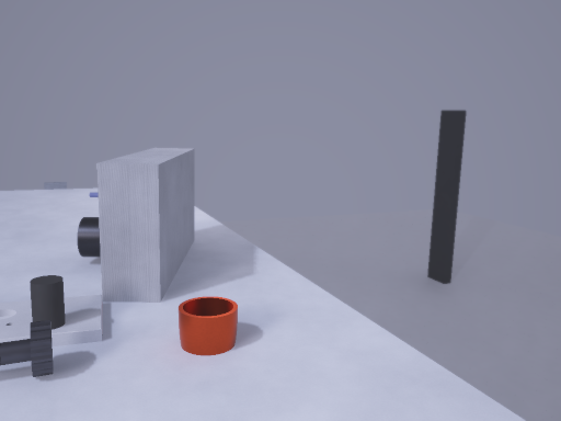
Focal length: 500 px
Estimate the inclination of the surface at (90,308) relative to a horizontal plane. ~0°.
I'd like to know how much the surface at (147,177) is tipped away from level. ~90°.
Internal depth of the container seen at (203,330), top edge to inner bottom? ~2.1 cm.
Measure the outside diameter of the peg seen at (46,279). ~1.9 cm.
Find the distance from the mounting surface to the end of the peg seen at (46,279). ~2.9 cm.
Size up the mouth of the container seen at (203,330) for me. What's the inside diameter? ~3.1 cm.
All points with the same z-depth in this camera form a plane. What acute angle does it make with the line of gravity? ~10°.
